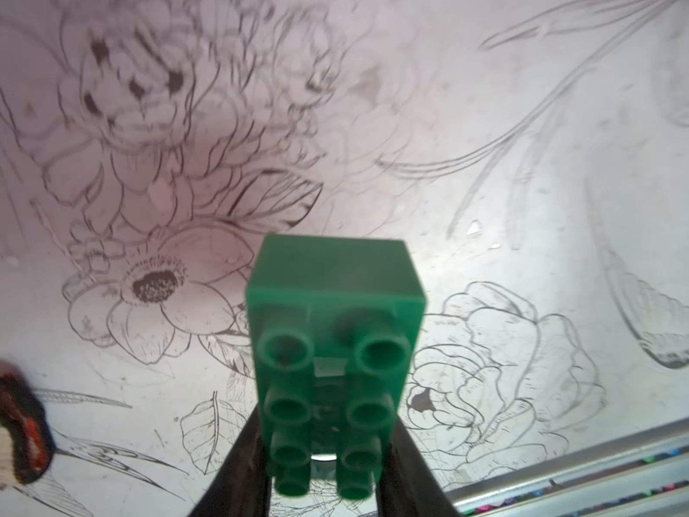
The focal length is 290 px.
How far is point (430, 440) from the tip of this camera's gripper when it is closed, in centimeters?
11.5

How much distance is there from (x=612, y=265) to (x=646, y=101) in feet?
0.23

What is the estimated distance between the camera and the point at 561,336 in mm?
163

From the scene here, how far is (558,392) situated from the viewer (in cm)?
17.5

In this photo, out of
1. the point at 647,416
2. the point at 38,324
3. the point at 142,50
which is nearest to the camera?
the point at 142,50

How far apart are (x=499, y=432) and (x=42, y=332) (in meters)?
0.26

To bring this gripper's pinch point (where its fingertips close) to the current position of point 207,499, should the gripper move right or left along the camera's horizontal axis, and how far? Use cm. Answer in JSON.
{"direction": "left", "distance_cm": 2.2}

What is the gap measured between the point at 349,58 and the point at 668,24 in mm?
125

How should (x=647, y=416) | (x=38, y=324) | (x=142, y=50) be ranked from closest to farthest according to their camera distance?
1. (x=142, y=50)
2. (x=38, y=324)
3. (x=647, y=416)

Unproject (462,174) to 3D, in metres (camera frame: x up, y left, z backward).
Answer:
(0.035, -0.052, -0.132)

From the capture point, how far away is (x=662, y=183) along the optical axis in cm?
14.0

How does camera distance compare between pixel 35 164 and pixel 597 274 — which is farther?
pixel 597 274

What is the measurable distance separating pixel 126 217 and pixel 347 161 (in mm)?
103

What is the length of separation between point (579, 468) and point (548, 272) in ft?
0.44

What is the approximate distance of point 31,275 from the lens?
130mm

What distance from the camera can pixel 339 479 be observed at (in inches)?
3.04

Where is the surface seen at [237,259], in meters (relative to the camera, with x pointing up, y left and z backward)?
(0.000, 0.052, -0.136)

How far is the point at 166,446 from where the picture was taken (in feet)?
0.55

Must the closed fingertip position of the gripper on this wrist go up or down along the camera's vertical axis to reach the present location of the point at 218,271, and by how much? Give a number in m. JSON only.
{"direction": "up", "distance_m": 0.043}

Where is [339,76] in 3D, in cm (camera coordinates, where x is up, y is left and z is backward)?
(6.8, 0.2, -11.5)

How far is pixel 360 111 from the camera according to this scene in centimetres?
12.0

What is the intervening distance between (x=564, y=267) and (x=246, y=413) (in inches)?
7.20

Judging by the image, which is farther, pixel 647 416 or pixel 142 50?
pixel 647 416

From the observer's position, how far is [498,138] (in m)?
0.13

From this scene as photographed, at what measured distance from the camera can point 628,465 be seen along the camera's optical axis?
0.20 meters

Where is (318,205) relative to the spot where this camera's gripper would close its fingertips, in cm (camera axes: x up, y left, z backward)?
(7.2, 0.6, -3.5)
